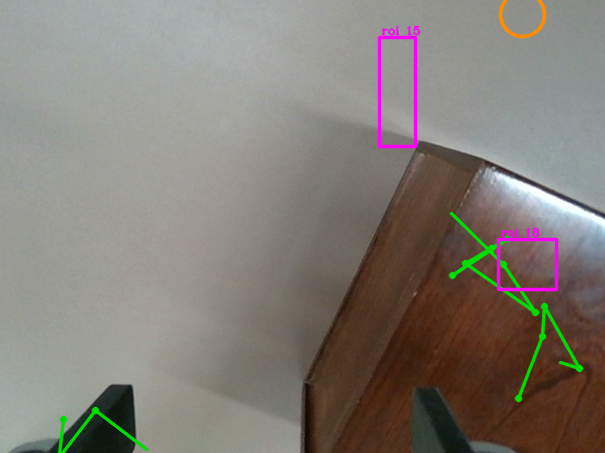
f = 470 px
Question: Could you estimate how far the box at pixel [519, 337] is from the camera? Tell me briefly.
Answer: Around 376 mm.

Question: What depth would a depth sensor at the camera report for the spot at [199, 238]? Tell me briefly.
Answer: Roughly 582 mm from the viewpoint.

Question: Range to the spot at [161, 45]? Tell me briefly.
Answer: Close to 531 mm.

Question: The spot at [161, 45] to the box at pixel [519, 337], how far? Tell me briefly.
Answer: Roughly 469 mm in a straight line.

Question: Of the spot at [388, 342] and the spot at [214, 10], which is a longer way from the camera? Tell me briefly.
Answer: The spot at [214, 10], I'd say.

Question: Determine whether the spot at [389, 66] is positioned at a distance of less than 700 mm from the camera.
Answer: yes

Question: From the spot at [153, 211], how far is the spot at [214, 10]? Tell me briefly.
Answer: Best guess: 242 mm.

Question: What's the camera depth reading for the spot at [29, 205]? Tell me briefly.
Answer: The depth is 577 mm.

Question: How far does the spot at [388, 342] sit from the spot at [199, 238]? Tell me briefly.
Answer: I'd say 293 mm.

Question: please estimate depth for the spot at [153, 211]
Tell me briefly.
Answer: Looks like 575 mm.

